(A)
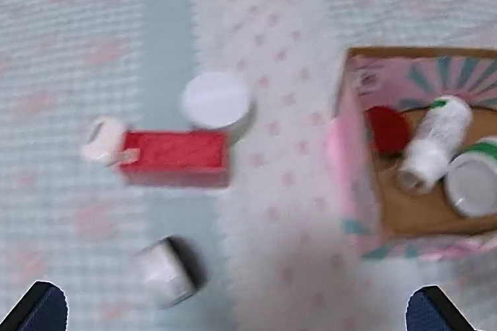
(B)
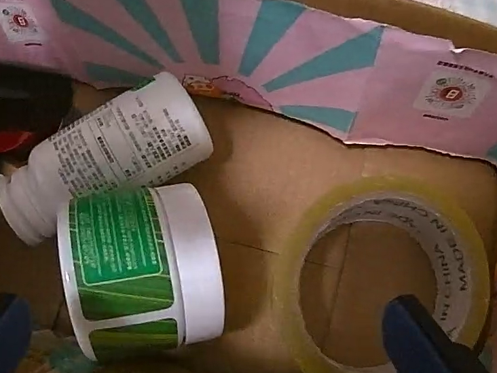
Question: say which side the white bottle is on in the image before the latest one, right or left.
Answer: right

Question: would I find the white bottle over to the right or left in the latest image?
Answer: left

